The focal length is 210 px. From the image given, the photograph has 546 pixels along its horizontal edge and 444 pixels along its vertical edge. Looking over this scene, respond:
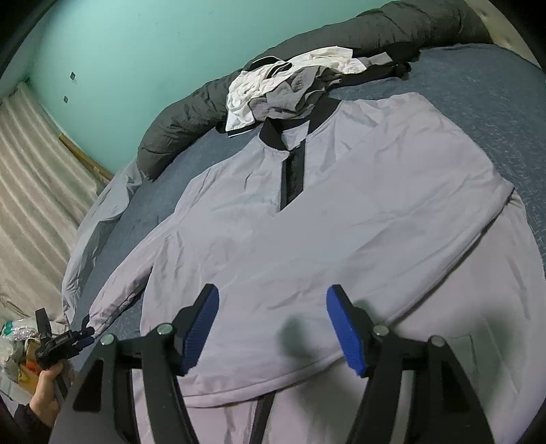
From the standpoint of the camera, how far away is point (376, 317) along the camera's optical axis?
0.123 metres

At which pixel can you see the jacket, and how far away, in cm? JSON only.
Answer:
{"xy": [341, 219], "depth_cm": 19.1}

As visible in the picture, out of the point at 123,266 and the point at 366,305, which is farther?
the point at 123,266

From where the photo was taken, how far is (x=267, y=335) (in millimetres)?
156

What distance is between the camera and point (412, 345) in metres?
0.064

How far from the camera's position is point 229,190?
1.083 ft

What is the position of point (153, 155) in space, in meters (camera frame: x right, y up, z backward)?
(-0.569, 0.373, -0.820)

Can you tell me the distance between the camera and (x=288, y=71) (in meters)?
0.463

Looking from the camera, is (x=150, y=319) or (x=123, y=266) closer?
(x=150, y=319)

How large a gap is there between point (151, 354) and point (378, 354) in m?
0.084

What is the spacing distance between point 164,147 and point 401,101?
36.29 inches

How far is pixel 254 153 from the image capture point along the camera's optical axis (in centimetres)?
35.9

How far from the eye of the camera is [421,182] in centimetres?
15.5

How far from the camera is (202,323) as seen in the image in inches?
3.49

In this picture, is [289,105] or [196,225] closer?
[196,225]

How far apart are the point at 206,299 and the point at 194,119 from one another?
87.4cm

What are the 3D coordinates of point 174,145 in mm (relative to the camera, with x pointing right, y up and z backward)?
(-450, 400, -811)

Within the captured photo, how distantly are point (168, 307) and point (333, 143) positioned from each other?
12.91 inches
